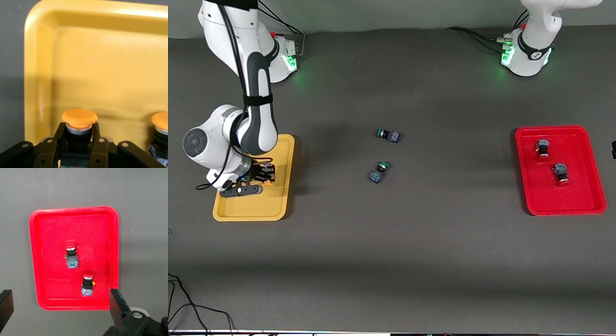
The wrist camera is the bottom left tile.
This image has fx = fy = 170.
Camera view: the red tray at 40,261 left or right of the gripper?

left

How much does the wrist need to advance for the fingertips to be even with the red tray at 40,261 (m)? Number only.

0.379

